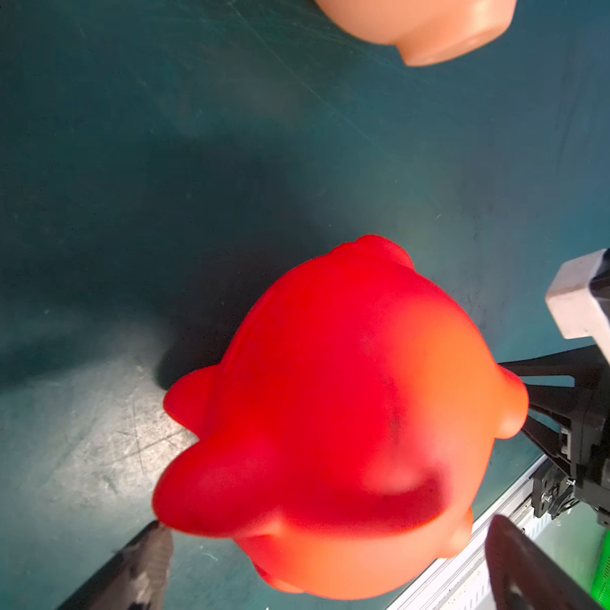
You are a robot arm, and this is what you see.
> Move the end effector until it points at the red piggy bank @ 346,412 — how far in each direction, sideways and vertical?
0.2 in right / 1.1 in up
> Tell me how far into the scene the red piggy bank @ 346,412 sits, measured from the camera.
3.4 in
